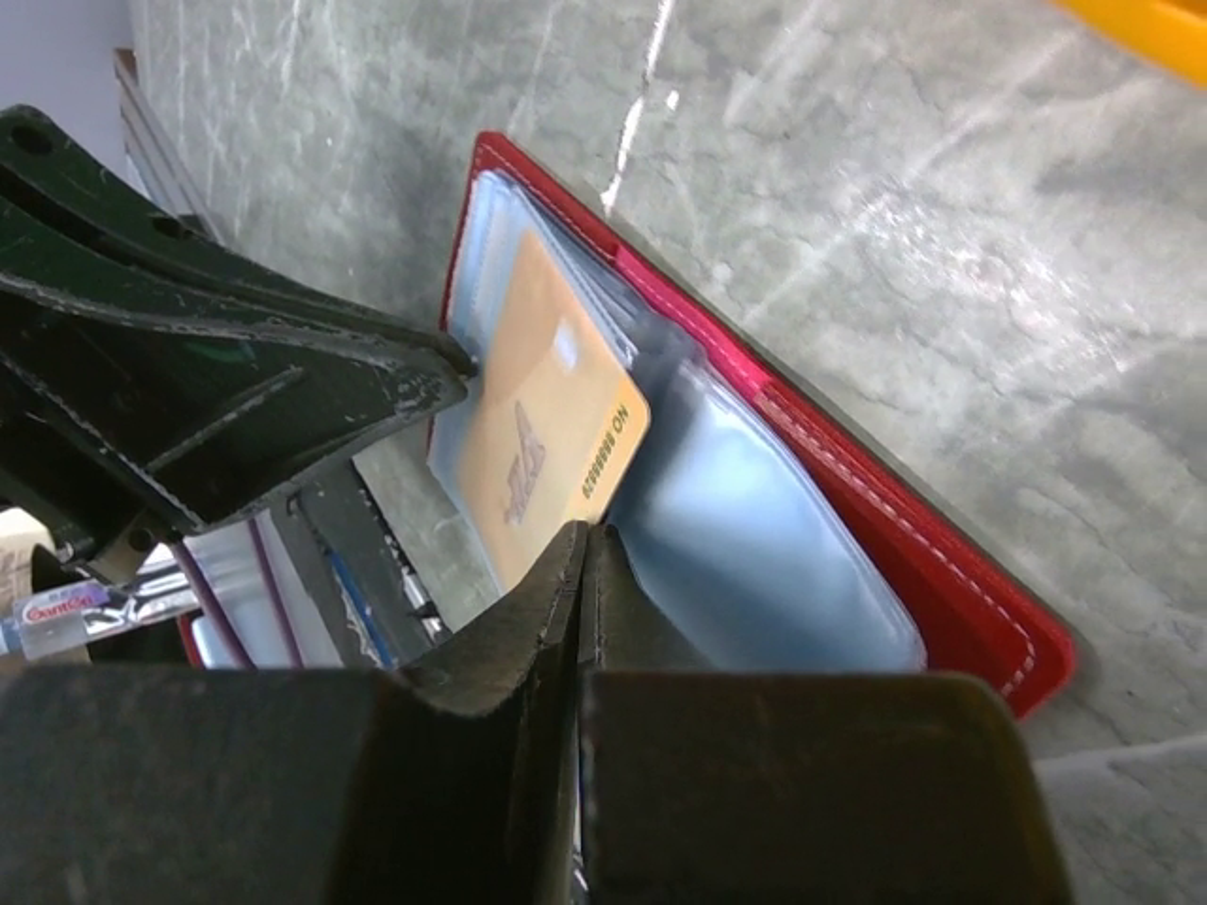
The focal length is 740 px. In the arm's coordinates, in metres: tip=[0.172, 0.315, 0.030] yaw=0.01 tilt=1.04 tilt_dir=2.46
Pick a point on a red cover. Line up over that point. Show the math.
Red cover: at (983, 626)
Spot straight below the gripper: (648, 523)
Offset right in the picture ≈ 0.072 m
Offset up in the picture ≈ 0.008 m, ignoring height (the point only appears below the landing spot because of the viewpoint)
Picture right, in the arm's axes = (cos(yaw), sin(yaw)) = (cos(0.01), sin(0.01)) = (1.000, 0.010)
Picture up, in the arm's axes = (-sin(yaw), cos(yaw)) = (-0.010, 1.000)
Move = offset right × picture right + offset up × picture up = 0.072 × (1.000, 0.010) + 0.008 × (-0.010, 1.000) = (0.072, 0.009) m
New position = tip + move = (0.172, 0.315) + (0.072, 0.009) = (0.244, 0.324) m
Distance to move = √(0.072² + 0.009²) = 0.073 m
Lined up before moving (within 0.02 m)? 0.073 ≥ 0.02, so no
